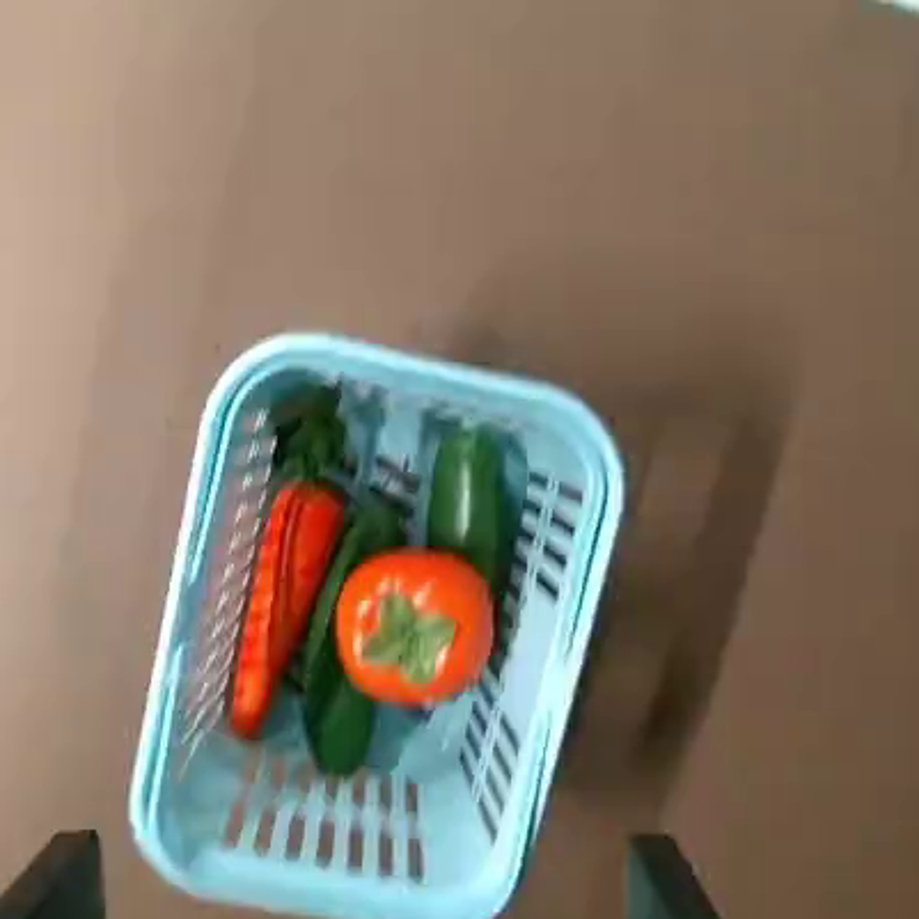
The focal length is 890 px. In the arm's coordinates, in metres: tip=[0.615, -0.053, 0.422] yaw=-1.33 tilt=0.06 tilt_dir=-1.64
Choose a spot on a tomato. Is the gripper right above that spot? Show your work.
Tomato: pixel (415, 624)
Spot straight below the gripper: (374, 536)
Offset right in the image ≈ 0.022 m
Offset up in the image ≈ -0.039 m
Image right, in the arm's axes = (cos(yaw), sin(yaw)) = (cos(-1.33), sin(-1.33)) = (0.238, -0.971)
Image up, in the arm's axes = (-sin(yaw), cos(yaw)) = (0.971, 0.238)
Move = offset right · image right + offset up · image up = 0.022 · (0.238, -0.971) + (-0.039) · (0.971, 0.238) = (-0.033, -0.031) m
Target = tip + move = (0.615, -0.053) + (-0.033, -0.031) = (0.582, -0.084) m
Distance to move = √((-0.033)² + (-0.031)²) = 0.045 m
Lined up (within 0.02 m)? 0.045 ≥ 0.02, so no
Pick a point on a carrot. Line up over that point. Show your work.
Carrot: pixel (283, 576)
Spot straight below the gripper: (374, 536)
Offset right in the image ≈ -0.055 m
Offset up in the image ≈ -0.022 m
Image right, in the arm's axes = (cos(yaw), sin(yaw)) = (cos(-1.33), sin(-1.33)) = (0.238, -0.971)
Image up, in the arm's axes = (-sin(yaw), cos(yaw)) = (0.971, 0.238)
Move = offset right · image right + offset up · image up = -0.055 · (0.238, -0.971) + (-0.022) · (0.971, 0.238) = (-0.034, 0.048) m
Target = tip + move = (0.615, -0.053) + (-0.034, 0.048) = (0.581, -0.005) m
Distance to move = √((-0.034)² + 0.048²) = 0.059 m
Already lined up (within 0.02 m)? 0.059 ≥ 0.02, so no
